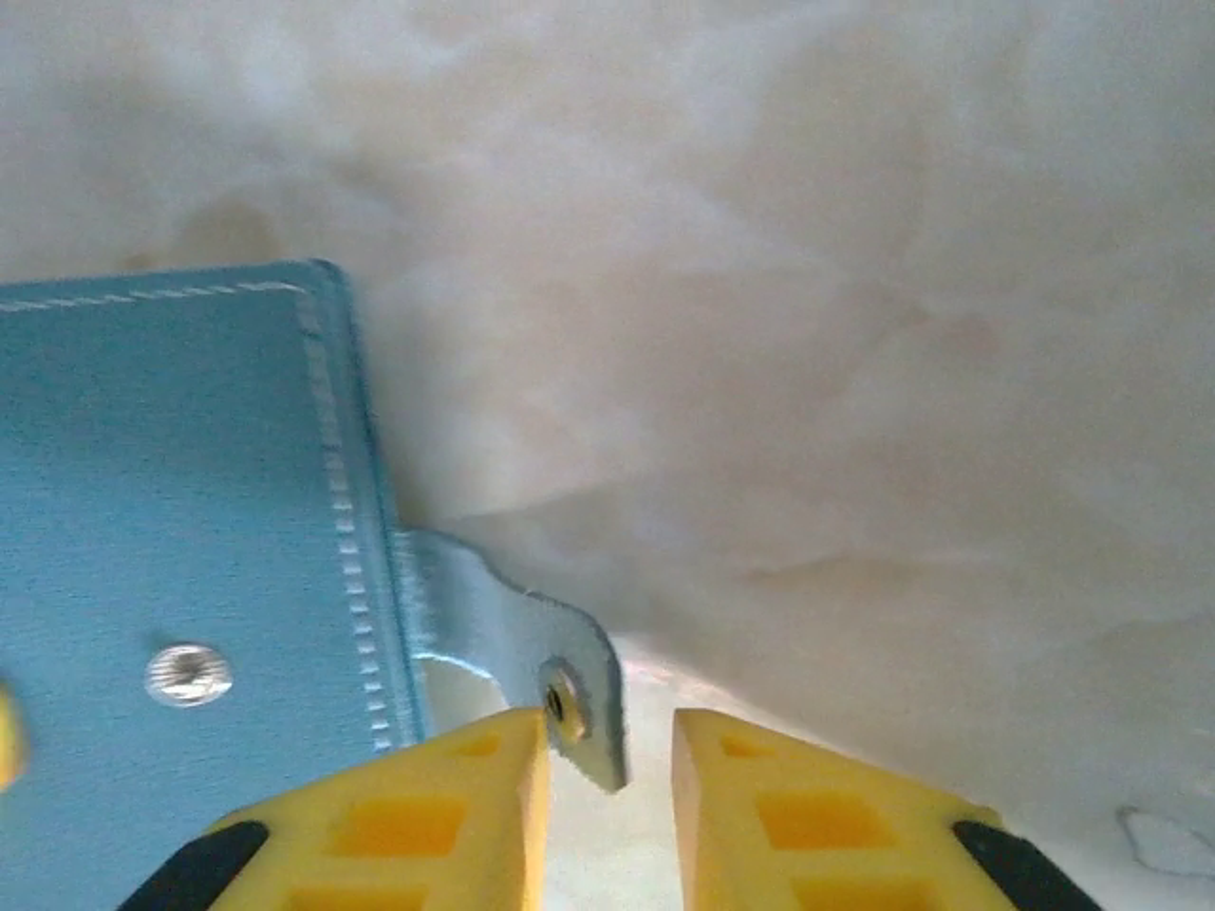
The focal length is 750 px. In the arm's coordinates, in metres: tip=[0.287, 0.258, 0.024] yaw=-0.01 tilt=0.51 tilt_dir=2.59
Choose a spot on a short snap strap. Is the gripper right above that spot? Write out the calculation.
Short snap strap: at (553, 665)
Going straight down, the gripper lands at: (612, 745)
Error right in the image ≈ -0.008 m
Error up in the image ≈ 0.009 m
Image right, in the arm's axes = (cos(yaw), sin(yaw)) = (cos(-0.01), sin(-0.01)) = (1.000, -0.010)
Image up, in the arm's axes = (-sin(yaw), cos(yaw)) = (0.010, 1.000)
Move = error right * image right + error up * image up = -0.008 * (1.000, -0.010) + 0.009 * (0.010, 1.000) = (-0.008, 0.009) m
Goal = tip + move = (0.287, 0.258) + (-0.008, 0.009) = (0.279, 0.267) m
Length of the move = sqrt((-0.008)^2 + 0.009^2) = 0.012 m
Lined up (within 0.02 m)? 0.012 < 0.02, so yes
